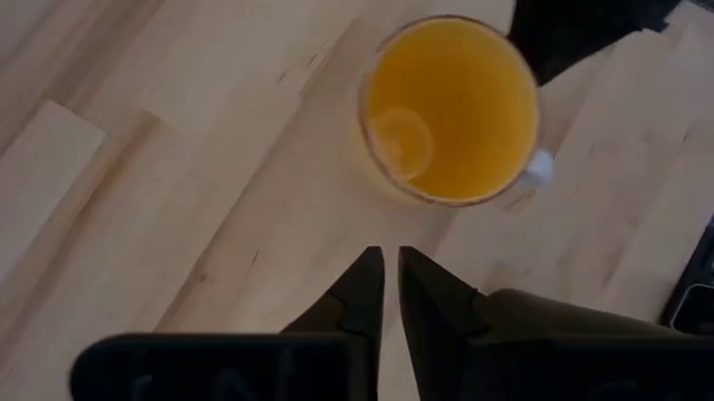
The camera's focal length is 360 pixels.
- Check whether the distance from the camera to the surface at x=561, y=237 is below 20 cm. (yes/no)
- no
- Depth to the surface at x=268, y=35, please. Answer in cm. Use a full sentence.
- In this image, the depth of the surface at x=268, y=35 is roughly 25.3 cm.
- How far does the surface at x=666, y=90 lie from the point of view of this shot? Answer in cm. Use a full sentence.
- Looking through the camera, the surface at x=666, y=90 is about 30.8 cm away.
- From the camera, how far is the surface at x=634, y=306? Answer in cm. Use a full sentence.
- The surface at x=634, y=306 lies at roughly 29.7 cm from the camera.
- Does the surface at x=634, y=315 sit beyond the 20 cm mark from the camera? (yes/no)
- yes
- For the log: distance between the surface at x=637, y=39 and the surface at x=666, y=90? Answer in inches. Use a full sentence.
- The distance separating the surface at x=637, y=39 and the surface at x=666, y=90 is roughly 2.0 in.
